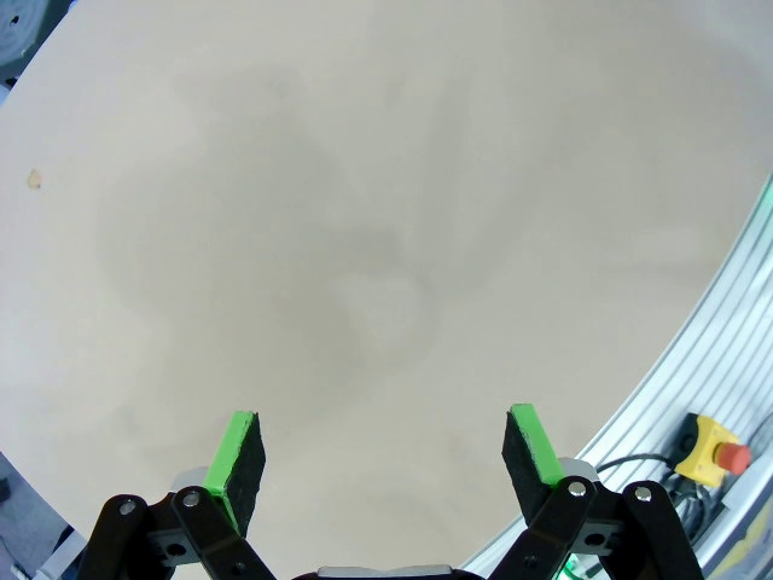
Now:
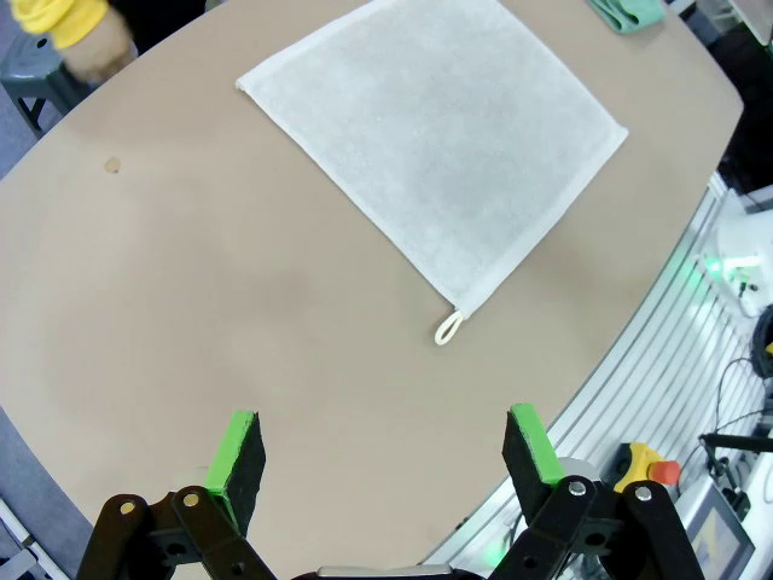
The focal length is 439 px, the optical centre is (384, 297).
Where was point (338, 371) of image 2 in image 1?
[318, 399]
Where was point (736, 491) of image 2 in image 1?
out of view
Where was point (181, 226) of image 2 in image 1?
[111, 240]
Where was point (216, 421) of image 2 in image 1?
[190, 459]
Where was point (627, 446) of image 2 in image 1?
[694, 420]
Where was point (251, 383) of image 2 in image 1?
[219, 418]
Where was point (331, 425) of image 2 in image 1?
[318, 460]
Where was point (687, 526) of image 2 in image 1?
[750, 505]
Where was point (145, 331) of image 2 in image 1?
[100, 368]
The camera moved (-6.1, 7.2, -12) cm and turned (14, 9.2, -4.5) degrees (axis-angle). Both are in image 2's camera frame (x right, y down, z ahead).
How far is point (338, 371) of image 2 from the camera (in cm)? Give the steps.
Match in image 1: (318, 399)
Lens distortion: small
Corrected for the turn = (318, 399) rotated by (-14, -9.2, 4.5) degrees = (219, 519)
Disparity in y = 519 - 371 = 148 px
Pixels from centre = 519 - 297 = 222 px
Depth = (focal length · move down - pixels from centre · move ahead) / disparity = (439 · 7.2 - 222 · (-12)) / 148 = (3160.8 - (-2664)) / 148 = 5824.8 / 148 = 39.4 cm
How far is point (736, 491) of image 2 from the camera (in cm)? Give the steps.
Match in image 1: out of view, so can't triangulate
Depth by eye ≈ 62.1 cm
